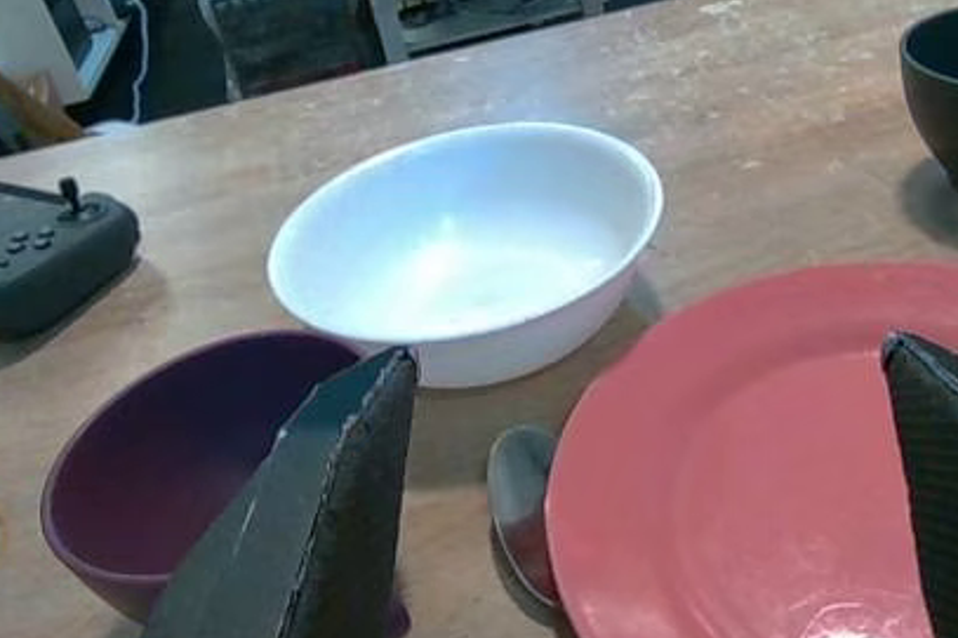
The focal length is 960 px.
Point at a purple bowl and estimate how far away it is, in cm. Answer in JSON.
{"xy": [173, 424], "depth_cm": 30.7}
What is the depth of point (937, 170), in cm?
46.0
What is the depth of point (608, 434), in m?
0.316
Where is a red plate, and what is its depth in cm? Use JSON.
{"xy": [728, 495], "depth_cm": 30.2}
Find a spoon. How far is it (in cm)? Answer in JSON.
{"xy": [523, 450], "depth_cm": 31.8}
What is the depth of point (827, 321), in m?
0.354
